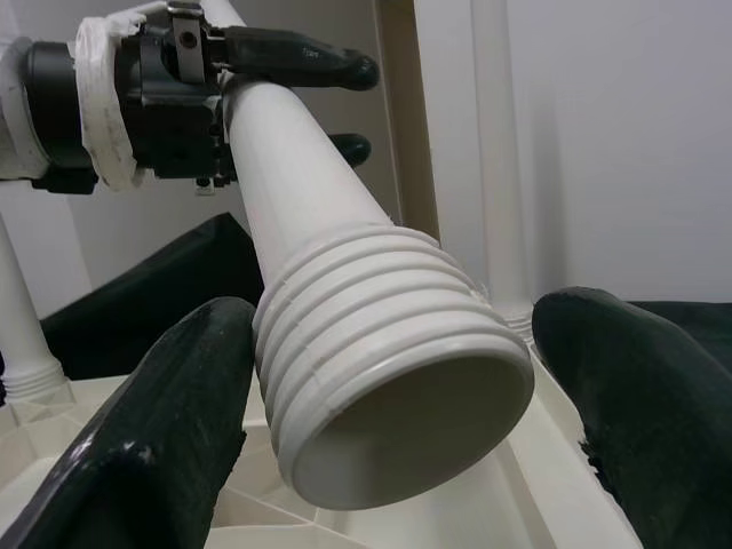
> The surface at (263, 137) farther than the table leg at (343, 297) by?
Approx. 7.7 cm
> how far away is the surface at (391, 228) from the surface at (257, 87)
Approx. 12.6 cm
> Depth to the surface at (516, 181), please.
Approx. 51.1 cm
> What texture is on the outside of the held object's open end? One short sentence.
It has raised rings running around it.
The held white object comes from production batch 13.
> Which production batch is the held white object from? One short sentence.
It is from batch 13.
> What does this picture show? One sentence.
A black robotic gripper holds a white hollow tube with a flared end above a pale plastic surface, with two dark fingers in the foreground.
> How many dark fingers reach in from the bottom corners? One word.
Two
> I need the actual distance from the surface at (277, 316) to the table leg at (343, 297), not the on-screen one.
Approx. 1.4 cm
